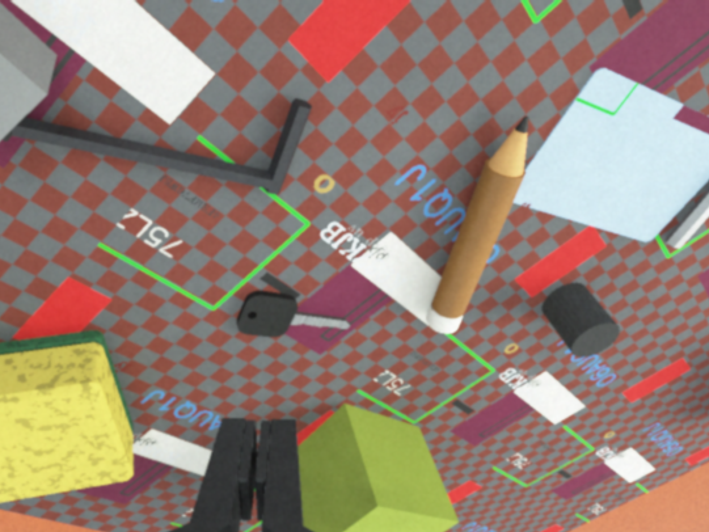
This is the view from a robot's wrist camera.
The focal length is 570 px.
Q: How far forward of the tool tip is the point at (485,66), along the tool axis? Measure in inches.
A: Roughly 4.7 inches.
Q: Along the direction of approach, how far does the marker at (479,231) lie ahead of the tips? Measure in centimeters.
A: Roughly 11.8 centimeters.
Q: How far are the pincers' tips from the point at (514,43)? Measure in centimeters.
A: Roughly 15.0 centimeters.
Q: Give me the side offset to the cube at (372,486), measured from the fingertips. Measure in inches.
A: 1.6 inches to the right.
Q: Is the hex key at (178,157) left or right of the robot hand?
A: Left.
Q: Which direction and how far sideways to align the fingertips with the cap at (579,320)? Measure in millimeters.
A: 129 millimeters to the right.
